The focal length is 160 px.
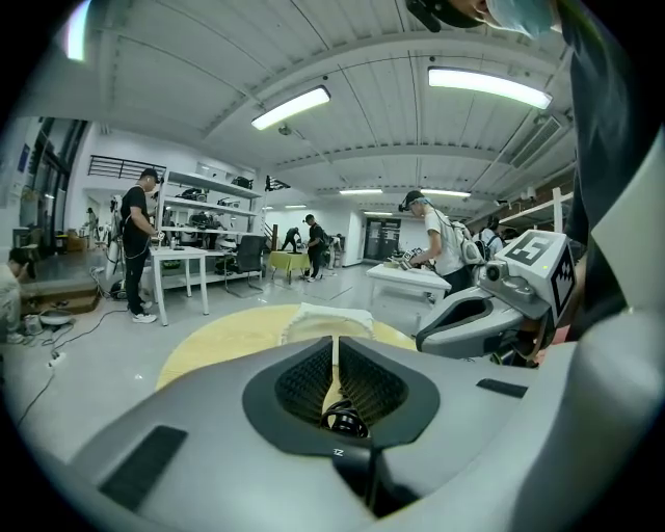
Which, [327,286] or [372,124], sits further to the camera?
[327,286]

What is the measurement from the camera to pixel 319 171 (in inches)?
159.19

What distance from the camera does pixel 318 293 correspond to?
3.041 metres

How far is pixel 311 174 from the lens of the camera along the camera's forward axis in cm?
423.0

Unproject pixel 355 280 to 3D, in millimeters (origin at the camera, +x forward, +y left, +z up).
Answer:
(4484, -635, -511)

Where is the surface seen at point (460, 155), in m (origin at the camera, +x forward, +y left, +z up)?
(2.007, -2.264, 1.916)

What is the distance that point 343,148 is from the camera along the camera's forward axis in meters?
2.857

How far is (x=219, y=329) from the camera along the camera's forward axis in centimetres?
33.9

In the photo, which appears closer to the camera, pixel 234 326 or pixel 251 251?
pixel 234 326

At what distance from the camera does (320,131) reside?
235.1 cm

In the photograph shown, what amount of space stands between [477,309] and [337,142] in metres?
3.527

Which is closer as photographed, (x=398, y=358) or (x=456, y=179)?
(x=398, y=358)

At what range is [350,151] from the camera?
2906mm

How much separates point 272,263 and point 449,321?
3.656m

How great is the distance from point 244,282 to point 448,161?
499.9 centimetres

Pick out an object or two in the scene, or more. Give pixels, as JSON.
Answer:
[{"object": "thin slit", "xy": [333, 358]}]

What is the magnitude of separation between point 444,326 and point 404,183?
5076 millimetres

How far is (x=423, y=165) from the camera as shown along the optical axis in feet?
9.813
